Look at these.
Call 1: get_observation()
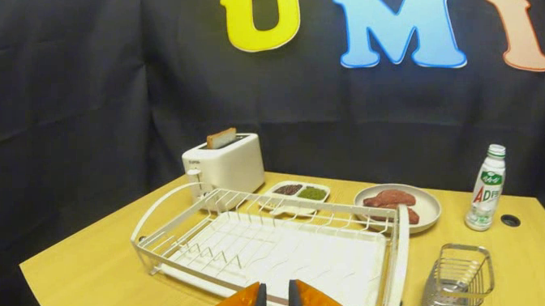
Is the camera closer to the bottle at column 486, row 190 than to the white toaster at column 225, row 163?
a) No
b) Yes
b
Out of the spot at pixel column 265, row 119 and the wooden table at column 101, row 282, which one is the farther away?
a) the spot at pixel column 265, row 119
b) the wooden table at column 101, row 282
a
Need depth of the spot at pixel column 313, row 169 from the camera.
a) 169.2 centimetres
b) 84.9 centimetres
b
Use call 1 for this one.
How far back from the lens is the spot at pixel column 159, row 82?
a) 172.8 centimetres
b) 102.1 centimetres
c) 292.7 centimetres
b
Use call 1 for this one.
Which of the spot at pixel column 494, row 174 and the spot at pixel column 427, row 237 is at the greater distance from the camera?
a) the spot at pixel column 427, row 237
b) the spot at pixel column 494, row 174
a
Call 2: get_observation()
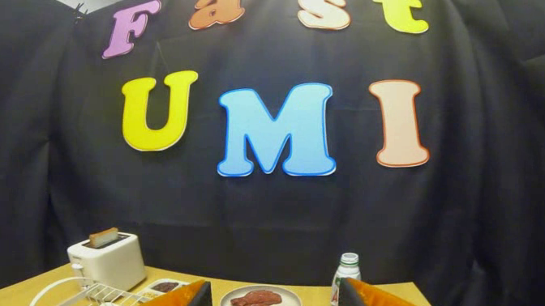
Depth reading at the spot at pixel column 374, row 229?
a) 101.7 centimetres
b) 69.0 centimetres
b
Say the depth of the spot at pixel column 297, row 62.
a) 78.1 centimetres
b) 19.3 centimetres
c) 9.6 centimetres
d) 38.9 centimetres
a
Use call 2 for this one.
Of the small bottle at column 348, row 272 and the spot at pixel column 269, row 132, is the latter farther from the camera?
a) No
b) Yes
b
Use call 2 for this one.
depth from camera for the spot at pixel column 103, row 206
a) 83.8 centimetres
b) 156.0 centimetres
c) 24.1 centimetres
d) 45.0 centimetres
a
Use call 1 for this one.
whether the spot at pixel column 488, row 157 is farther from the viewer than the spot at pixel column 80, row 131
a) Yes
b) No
b
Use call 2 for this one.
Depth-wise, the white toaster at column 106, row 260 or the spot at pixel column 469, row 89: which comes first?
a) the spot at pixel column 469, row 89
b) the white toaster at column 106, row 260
b
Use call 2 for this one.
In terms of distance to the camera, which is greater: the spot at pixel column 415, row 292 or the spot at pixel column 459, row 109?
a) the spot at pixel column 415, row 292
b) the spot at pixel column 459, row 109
b
